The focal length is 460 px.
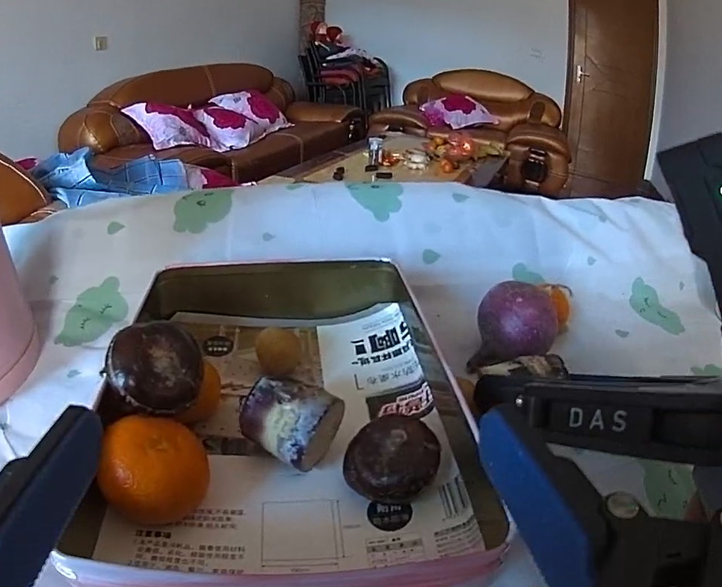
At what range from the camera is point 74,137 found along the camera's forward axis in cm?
202.5

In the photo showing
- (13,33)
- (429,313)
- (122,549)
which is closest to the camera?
(122,549)

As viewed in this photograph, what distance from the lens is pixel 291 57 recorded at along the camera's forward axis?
3985 mm

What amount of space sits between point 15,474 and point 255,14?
164.55 inches

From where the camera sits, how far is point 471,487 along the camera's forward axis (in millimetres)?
172

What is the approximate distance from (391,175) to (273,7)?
9.509ft

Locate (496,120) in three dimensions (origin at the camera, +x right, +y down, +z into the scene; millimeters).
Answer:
(1106, -1333, 3327)

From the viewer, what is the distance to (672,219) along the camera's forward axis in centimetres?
38.0

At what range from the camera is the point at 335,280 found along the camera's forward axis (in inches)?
11.41

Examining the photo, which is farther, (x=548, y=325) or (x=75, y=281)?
(x=75, y=281)

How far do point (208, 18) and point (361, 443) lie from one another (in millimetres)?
3634

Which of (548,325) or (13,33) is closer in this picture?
(548,325)

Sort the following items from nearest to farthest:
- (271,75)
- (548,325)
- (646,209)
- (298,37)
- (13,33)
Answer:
(548,325), (646,209), (13,33), (271,75), (298,37)

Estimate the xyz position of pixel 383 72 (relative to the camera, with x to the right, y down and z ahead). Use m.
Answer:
(0.260, -2.041, 3.911)

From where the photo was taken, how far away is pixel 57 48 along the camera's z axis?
1879 millimetres

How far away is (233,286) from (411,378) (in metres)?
0.125

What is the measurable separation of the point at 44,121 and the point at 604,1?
4.519 m

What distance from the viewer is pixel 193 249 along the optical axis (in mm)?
310

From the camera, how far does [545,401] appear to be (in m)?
0.142

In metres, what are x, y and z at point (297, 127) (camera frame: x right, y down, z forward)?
(-0.421, -1.150, 3.009)

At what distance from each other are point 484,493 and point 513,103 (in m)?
3.870

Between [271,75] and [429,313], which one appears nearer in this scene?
[429,313]

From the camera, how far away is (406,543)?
166mm
